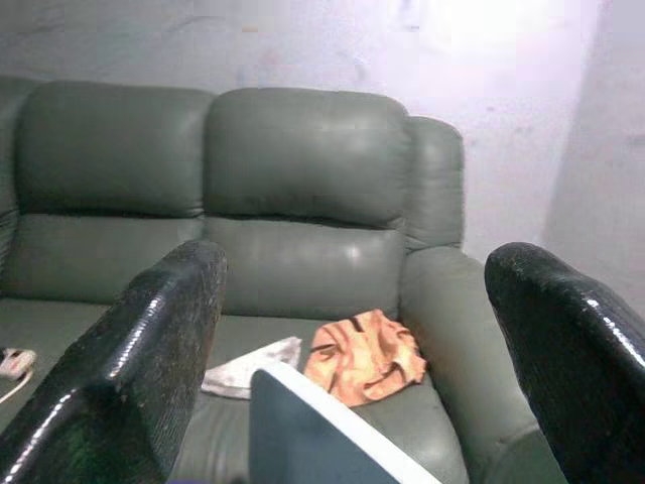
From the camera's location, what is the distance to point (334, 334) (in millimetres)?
882

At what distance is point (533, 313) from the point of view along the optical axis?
0.078 m

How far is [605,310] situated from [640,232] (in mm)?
1129

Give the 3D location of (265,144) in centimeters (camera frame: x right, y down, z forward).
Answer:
(-13.8, -22.4, 102.0)

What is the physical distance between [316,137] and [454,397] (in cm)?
65.6

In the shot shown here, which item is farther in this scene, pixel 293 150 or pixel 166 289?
pixel 293 150

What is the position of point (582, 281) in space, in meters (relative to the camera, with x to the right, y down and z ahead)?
(0.046, 0.008, 0.071)

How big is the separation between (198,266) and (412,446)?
66.2cm

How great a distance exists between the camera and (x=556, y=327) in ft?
0.231

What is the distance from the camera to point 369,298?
3.326ft

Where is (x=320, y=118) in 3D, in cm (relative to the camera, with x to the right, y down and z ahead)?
(0.0, -29.4, 103.7)

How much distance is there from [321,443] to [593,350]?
0.392 m

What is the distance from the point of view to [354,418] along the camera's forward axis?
39.3 centimetres

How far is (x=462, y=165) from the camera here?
3.779 feet

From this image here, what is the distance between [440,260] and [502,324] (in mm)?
947

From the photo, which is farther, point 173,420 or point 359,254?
point 359,254

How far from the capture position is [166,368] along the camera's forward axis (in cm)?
6.5

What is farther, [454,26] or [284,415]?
[454,26]

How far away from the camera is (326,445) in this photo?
39.8 centimetres

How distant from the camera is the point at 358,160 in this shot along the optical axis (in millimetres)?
1019

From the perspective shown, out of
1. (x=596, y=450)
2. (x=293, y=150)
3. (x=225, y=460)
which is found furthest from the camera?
(x=293, y=150)

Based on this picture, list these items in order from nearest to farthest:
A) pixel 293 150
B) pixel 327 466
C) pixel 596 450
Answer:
pixel 596 450
pixel 327 466
pixel 293 150

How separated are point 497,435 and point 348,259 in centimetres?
52.6
